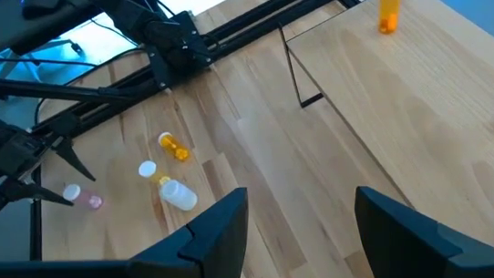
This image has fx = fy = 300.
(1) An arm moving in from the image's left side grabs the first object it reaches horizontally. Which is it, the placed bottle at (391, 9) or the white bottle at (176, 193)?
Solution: The white bottle.
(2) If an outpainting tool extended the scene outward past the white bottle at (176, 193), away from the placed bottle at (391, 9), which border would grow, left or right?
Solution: Left.
